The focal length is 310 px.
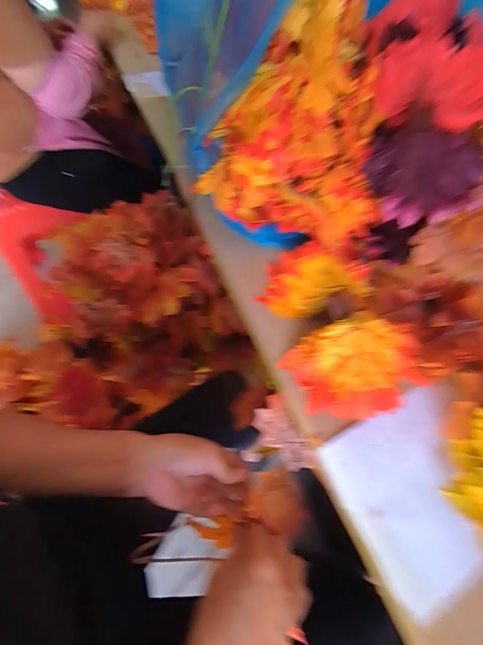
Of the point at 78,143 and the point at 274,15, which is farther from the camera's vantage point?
the point at 78,143

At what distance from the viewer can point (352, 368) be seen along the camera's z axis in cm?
28.8

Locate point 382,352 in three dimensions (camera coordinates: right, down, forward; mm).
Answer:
(138, 28, 297)

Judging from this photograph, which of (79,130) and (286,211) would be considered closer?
(286,211)

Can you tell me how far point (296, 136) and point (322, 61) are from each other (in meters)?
0.083

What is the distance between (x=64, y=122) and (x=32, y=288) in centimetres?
60.2

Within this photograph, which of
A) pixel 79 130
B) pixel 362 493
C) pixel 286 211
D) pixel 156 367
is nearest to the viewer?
pixel 362 493

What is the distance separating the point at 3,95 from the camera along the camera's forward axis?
0.674 metres

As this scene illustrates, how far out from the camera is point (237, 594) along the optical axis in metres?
0.257

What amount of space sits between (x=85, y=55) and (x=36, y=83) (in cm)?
14.6

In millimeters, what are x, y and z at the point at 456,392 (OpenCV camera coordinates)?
(208, 66, 293)

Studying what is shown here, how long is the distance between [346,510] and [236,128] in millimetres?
434

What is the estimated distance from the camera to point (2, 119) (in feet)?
2.321

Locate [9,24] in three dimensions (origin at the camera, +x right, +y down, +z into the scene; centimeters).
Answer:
(-47.2, -61.0, 62.5)

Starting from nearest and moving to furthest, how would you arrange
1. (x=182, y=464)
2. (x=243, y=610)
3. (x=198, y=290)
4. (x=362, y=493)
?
(x=243, y=610), (x=362, y=493), (x=182, y=464), (x=198, y=290)

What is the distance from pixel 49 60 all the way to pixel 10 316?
3.968 feet

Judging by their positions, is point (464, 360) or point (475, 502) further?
point (464, 360)

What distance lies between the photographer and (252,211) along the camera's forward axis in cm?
44.7

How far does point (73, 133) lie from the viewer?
826mm

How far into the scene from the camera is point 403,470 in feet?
0.948

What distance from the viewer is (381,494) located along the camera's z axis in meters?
0.285

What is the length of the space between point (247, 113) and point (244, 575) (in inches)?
18.14

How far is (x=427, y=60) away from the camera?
1.113ft
